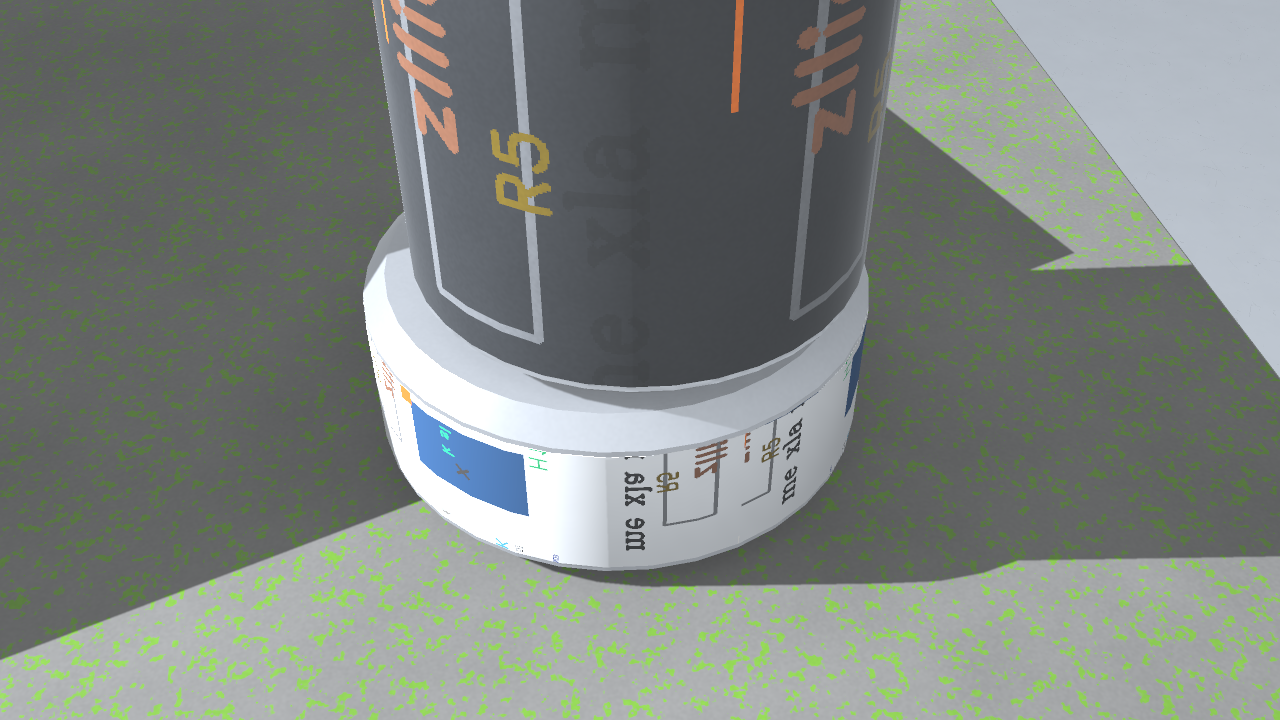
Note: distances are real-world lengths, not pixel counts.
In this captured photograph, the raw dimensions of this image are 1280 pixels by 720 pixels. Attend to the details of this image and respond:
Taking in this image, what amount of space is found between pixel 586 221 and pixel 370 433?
3.40 inches

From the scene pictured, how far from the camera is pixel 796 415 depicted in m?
0.20

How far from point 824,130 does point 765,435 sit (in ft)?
0.16

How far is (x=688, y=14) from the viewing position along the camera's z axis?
15.2cm

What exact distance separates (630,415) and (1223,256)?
1.80m

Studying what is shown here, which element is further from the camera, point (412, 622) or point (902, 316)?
point (902, 316)

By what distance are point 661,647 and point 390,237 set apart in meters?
0.08

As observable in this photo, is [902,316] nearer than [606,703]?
No

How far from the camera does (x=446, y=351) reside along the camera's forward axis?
0.668 feet

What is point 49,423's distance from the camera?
0.24 metres

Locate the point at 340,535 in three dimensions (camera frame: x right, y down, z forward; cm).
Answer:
(-5.0, 2.9, 22.2)

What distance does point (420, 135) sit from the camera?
0.585 feet

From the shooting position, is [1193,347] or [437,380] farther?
[1193,347]

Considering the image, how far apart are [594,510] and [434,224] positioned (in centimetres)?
5.0

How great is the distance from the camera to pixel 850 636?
0.21 meters

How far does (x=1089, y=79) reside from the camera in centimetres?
215.1

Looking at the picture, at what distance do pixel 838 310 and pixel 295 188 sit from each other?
0.485ft

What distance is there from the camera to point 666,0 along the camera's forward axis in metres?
0.15

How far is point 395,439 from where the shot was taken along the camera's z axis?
22.2 centimetres

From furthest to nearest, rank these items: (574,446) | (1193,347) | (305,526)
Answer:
(1193,347)
(305,526)
(574,446)

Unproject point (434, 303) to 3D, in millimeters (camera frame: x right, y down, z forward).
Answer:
(-31, -9, 201)

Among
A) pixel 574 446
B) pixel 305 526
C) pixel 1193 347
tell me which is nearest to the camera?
pixel 574 446

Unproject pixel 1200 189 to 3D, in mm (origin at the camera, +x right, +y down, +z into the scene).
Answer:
(811, -247, 1918)
